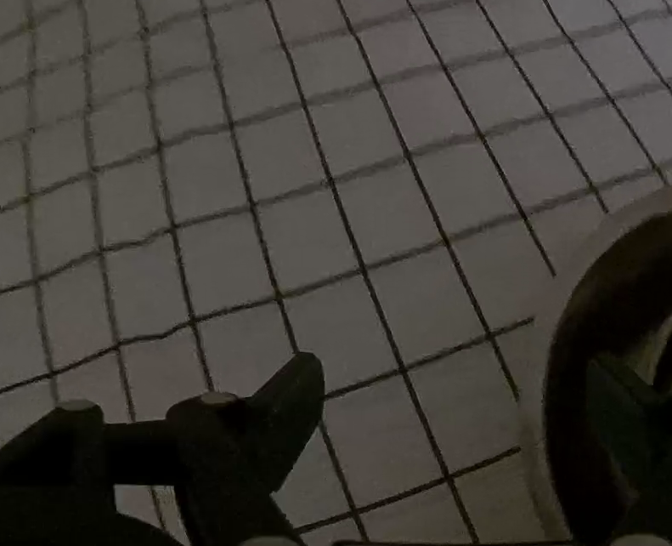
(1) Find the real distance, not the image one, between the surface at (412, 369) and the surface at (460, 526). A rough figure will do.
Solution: about 68 mm
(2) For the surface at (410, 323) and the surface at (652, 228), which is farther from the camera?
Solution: the surface at (410, 323)
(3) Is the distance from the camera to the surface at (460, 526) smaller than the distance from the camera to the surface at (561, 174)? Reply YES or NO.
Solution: YES
